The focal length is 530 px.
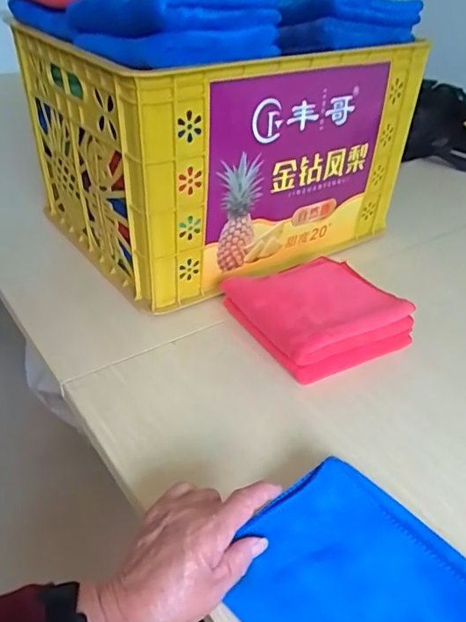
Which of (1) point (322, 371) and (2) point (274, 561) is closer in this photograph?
(2) point (274, 561)

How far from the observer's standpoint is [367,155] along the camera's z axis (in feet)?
2.628

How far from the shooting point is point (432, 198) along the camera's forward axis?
110.0cm

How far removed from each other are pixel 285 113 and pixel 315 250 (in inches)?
9.63

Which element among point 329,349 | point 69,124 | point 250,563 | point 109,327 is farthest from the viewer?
point 69,124

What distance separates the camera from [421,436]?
526 millimetres

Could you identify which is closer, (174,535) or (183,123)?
(174,535)

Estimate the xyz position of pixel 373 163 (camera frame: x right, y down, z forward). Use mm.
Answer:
(218, -229, 824)

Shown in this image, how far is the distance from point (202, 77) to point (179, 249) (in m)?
0.200

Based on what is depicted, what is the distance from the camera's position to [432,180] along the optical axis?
3.919ft

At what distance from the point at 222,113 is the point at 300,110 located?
0.120 m

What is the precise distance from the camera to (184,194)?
2.062 ft

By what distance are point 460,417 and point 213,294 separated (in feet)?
1.148

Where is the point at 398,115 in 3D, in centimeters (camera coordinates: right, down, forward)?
(25.4, -29.9, 81.5)

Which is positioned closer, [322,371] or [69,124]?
[322,371]

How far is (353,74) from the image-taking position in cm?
71.4

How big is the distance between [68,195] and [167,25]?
359 mm

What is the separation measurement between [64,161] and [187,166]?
278mm

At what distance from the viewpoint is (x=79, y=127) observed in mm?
718

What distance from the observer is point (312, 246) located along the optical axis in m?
0.838

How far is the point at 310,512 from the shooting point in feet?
1.386

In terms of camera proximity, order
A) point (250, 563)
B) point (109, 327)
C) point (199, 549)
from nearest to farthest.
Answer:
1. point (199, 549)
2. point (250, 563)
3. point (109, 327)

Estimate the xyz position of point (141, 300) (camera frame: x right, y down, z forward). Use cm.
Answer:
(-12.3, -1.5, 71.1)
